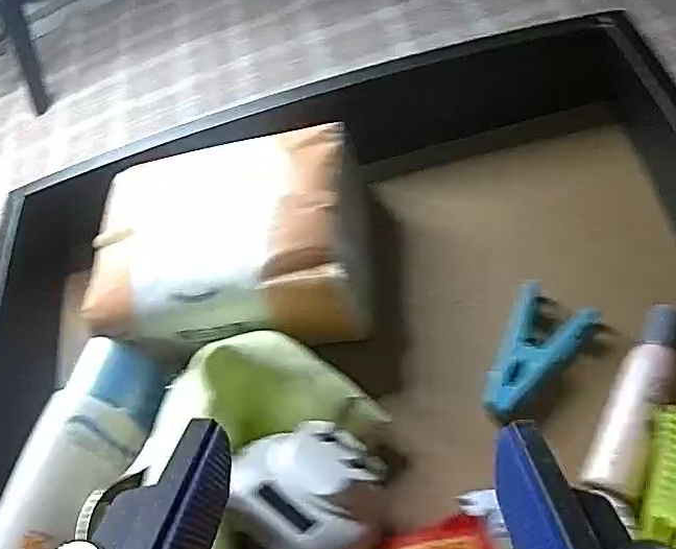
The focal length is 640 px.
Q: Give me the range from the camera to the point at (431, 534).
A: Judging by eye, the point at (431, 534) is 17.4 centimetres from the camera.
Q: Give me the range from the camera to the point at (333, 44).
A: Judging by eye, the point at (333, 44) is 36.8 centimetres from the camera.
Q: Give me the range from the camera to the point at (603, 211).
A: Judging by eye, the point at (603, 211) is 25.8 centimetres from the camera.
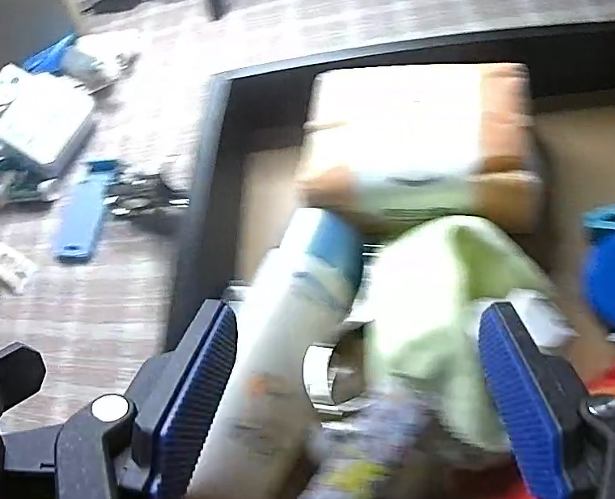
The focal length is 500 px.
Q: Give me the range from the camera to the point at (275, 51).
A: Judging by eye, the point at (275, 51) is 35.5 centimetres from the camera.
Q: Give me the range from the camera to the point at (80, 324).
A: Judging by eye, the point at (80, 324) is 28.7 centimetres from the camera.
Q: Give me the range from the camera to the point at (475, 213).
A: Judging by eye, the point at (475, 213) is 21.3 centimetres from the camera.
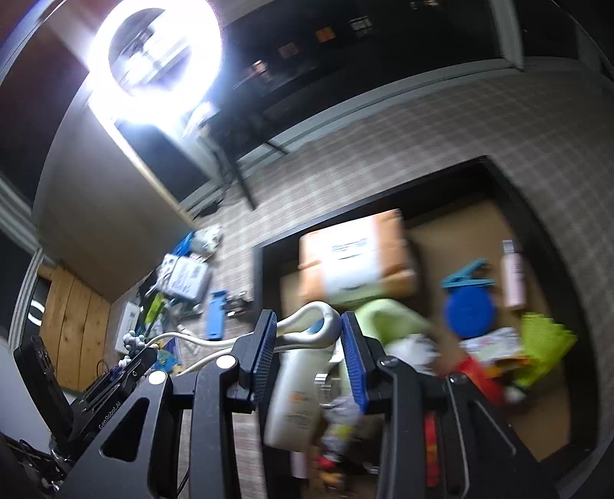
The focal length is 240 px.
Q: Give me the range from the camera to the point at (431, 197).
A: Judging by eye, the point at (431, 197) is 24.1 centimetres from the camera.
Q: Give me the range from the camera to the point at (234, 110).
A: Judging by eye, the point at (234, 110) is 35.3 centimetres from the camera.
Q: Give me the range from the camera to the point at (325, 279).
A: Judging by eye, the point at (325, 279) is 22.4 centimetres from the camera.
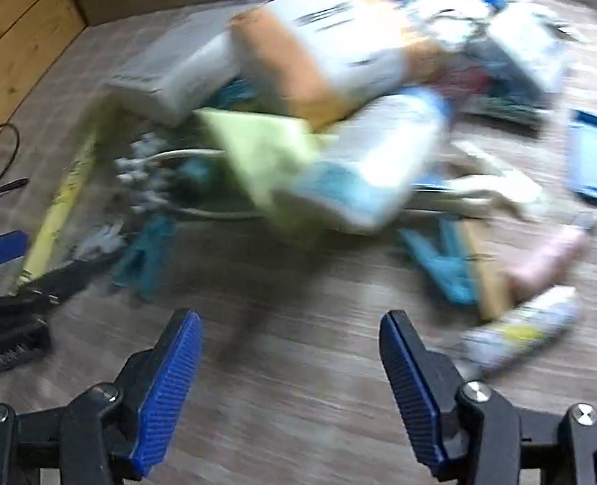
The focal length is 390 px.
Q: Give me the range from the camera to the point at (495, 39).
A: Judging by eye, the point at (495, 39) is 21.7 centimetres from the camera.
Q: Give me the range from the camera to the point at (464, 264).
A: Judging by eye, the point at (464, 264) is 19.2 centimetres from the camera.
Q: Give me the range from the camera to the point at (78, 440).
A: Judging by eye, the point at (78, 440) is 5.9 centimetres from the camera.
